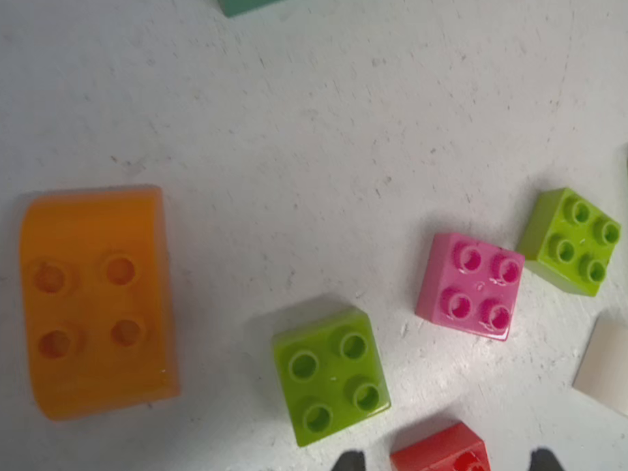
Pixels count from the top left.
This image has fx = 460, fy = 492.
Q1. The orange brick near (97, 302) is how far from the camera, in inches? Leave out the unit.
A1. 5.9

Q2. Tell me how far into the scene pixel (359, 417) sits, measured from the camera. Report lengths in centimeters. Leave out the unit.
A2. 15.6

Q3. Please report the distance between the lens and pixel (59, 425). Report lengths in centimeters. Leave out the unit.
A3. 16.8

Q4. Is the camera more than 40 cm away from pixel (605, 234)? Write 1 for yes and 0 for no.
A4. 0

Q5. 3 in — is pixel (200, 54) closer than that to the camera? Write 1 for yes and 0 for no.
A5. 0

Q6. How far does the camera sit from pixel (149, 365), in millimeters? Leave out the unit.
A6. 151

